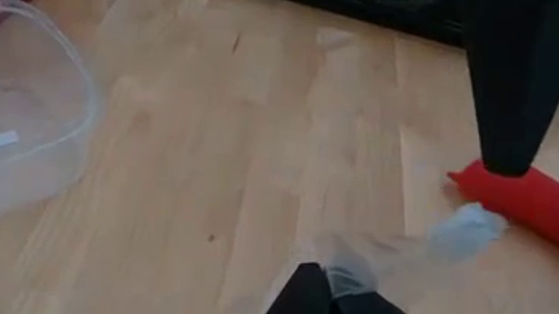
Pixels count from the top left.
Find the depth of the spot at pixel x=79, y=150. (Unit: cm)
approximately 37 cm
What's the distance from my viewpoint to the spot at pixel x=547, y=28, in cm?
approximately 11 cm
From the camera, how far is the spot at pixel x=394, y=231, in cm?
approximately 38 cm
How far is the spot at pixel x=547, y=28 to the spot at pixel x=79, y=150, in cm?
approximately 34 cm
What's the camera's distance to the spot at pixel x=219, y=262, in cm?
approximately 33 cm
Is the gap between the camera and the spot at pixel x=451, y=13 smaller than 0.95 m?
yes
